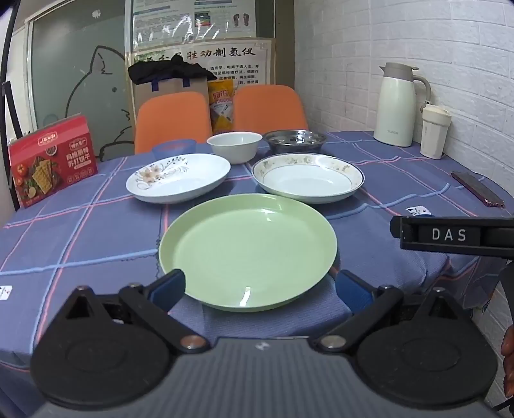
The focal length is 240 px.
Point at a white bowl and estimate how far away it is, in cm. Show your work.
Position in the image: (234, 146)
Edge pixels: (211, 149), (257, 147)
Apparent span = √((257 − 211)² + (149 − 147)²) = 46 px
Actual span ≈ 9.2 cm
Depth = focal length × actual span ÷ apparent span = 240 × 9.2 ÷ 46 = 48.0 cm
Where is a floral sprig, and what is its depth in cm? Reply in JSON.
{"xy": [152, 173], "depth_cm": 41.5}
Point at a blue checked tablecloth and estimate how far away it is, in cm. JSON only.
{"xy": [80, 231], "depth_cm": 27.9}
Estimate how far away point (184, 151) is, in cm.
45.6
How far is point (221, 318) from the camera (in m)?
0.18
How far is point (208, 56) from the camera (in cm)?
123.9
